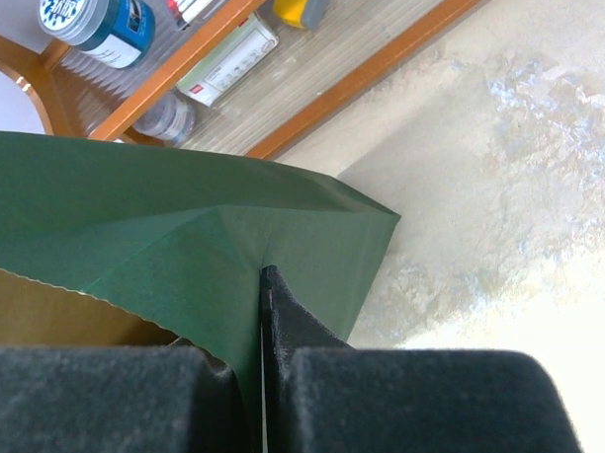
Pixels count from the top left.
Question: How far is the spot at pixel x=469, y=287 from me, looking through this camera?
(A) 213.4 centimetres
(B) 68.9 centimetres
(C) 39.2 centimetres
(D) 121.3 centimetres
Answer: C

Question: Which object, the spot at pixel x=231, y=69 or the spot at pixel x=171, y=239, has more distance to the camera?
(A) the spot at pixel x=231, y=69
(B) the spot at pixel x=171, y=239
Answer: A

Question: Given the spot at pixel x=220, y=312 and the spot at pixel x=365, y=137, return the one closer to the camera.
(A) the spot at pixel x=220, y=312
(B) the spot at pixel x=365, y=137
Answer: A

Question: How far from the spot at pixel x=447, y=105 is the spot at pixel x=231, y=69?
(A) 11.4 centimetres
(B) 22.6 centimetres
(C) 88.2 centimetres
(D) 44.6 centimetres
Answer: B

Question: What's the distance to the spot at pixel x=424, y=341 from the camera position?
(A) 22.9 centimetres
(B) 40.2 centimetres
Answer: B

